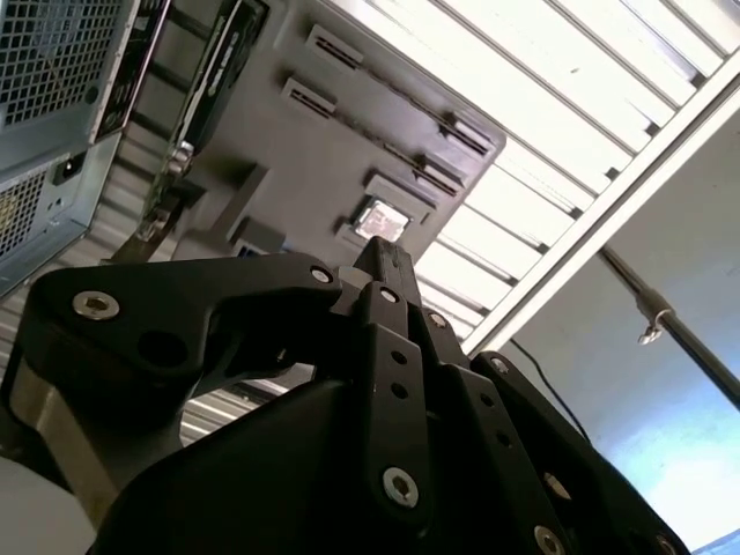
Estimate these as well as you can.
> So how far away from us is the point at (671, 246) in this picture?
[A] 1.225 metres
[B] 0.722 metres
[A] 1.225 metres
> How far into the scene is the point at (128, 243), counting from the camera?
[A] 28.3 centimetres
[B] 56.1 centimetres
[A] 28.3 centimetres
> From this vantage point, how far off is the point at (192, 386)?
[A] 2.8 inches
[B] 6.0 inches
[A] 2.8 inches
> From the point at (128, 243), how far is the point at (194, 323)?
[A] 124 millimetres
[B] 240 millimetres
[B] 240 millimetres
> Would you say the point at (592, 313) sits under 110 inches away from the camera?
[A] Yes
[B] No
[A] Yes
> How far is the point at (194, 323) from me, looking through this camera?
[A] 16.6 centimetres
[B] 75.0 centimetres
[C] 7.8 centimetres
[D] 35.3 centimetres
[C] 7.8 centimetres
